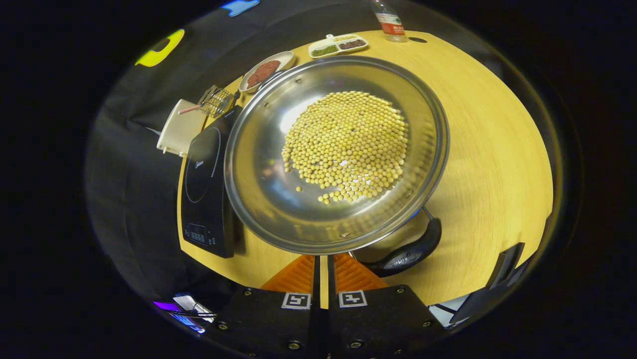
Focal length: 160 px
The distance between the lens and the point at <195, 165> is 289 mm.
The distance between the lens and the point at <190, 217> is 266 mm.
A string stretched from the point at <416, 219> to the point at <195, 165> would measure 434 mm.
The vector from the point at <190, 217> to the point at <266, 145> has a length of 264 mm.
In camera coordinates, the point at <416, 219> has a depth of 155 mm.
